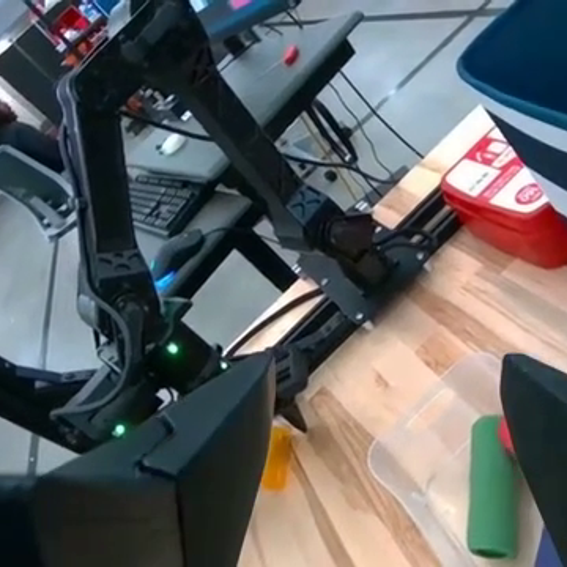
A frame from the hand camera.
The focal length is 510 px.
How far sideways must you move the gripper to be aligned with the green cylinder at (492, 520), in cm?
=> 10.2 cm right
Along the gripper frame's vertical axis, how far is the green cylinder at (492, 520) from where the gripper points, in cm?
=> 24.4 cm down
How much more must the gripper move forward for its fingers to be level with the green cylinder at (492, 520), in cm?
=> about 20.1 cm
